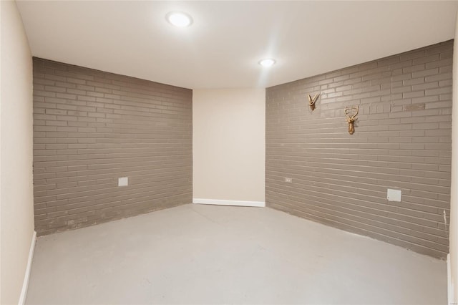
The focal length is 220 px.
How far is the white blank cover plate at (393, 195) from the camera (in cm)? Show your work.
Opposite edges: (386, 195), (401, 195)
True span ≈ 18.2 cm
Span in pixels = 401 − 386 = 15 px
Depth = focal length × true span ÷ span in pixels = 220 × 18.2 ÷ 15 = 266.9 cm
